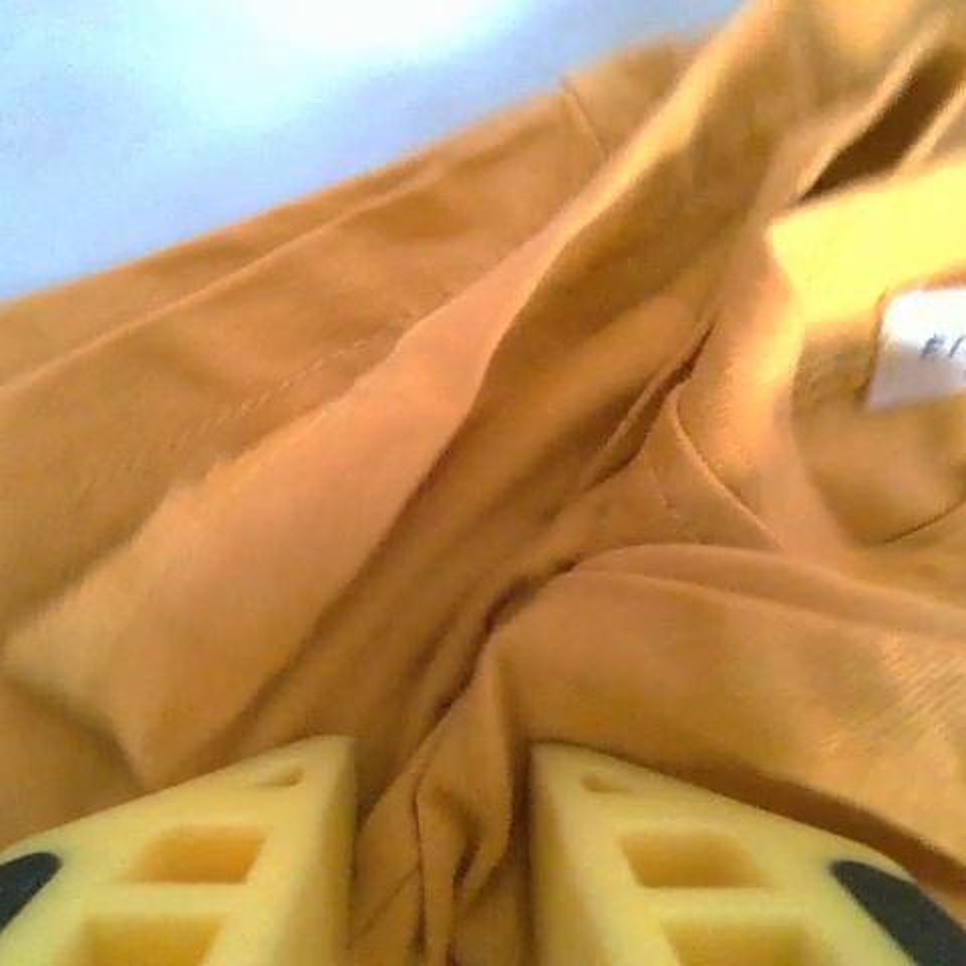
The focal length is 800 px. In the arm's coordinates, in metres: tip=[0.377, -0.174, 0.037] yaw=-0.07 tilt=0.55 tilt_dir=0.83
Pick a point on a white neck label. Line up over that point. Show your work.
White neck label: at (948, 341)
Going straight down, the gripper lands at: (444, 778)
Error right in the image ≈ 0.059 m
Error up in the image ≈ 0.052 m
Image right, in the arm's axes = (cos(yaw), sin(yaw)) = (cos(-0.07), sin(-0.07)) = (0.998, -0.070)
Image up, in the arm's axes = (-sin(yaw), cos(yaw)) = (0.070, 0.998)
Move = error right × image right + error up × image up = 0.059 × (0.998, -0.070) + 0.052 × (0.070, 0.998) = (0.063, 0.048) m
Target = tip + move = (0.377, -0.174) + (0.063, 0.048) = (0.440, -0.126) m
Distance to move = √(0.063² + 0.048²) = 0.079 m
Lined up to begin with (within 0.02 m)? 0.079 ≥ 0.02, so no
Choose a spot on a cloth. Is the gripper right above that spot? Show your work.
Cloth: at (465, 457)
Going straight down, the gripper lands at: (444, 778)
Error right in the image ≈ 0.001 m
Error up in the image ≈ 0.037 m
Image right, in the arm's axes = (cos(yaw), sin(yaw)) = (cos(-0.07), sin(-0.07)) = (0.998, -0.070)
Image up, in the arm's axes = (-sin(yaw), cos(yaw)) = (0.070, 0.998)
Move = error right × image right + error up × image up = 0.001 × (0.998, -0.070) + 0.037 × (0.070, 0.998) = (0.004, 0.037) m
Target = tip + move = (0.377, -0.174) + (0.004, 0.037) = (0.381, -0.137) m
Distance to move = √(0.004² + 0.037²) = 0.037 m
Lined up (within 0.02 m)? 0.037 ≥ 0.02, so no
